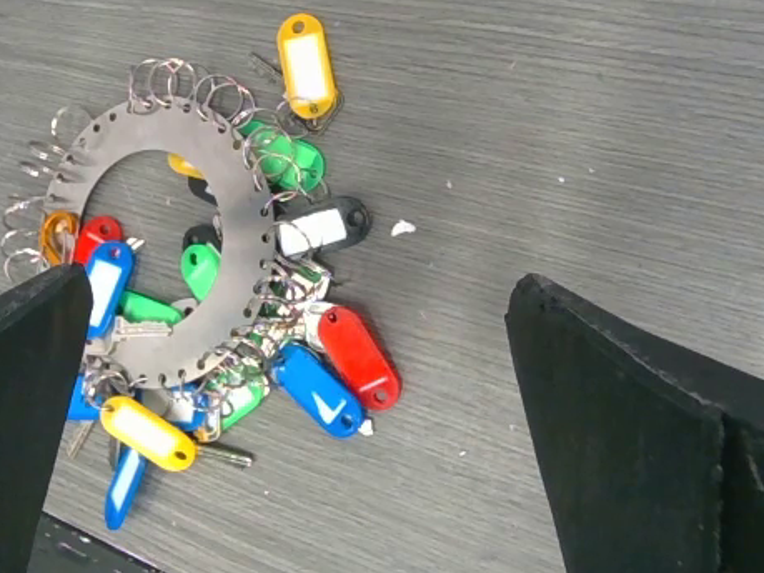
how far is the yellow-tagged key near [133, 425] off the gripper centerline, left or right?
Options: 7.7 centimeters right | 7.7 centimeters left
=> 7.7 centimeters left
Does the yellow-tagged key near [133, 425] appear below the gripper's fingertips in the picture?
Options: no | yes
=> yes
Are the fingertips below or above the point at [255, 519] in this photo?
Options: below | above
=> above
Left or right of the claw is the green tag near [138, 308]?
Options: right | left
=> left
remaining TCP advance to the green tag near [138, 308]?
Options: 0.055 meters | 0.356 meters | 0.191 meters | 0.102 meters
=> 0.102 meters
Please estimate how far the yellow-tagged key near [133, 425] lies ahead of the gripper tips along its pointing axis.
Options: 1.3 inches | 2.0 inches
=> 2.0 inches
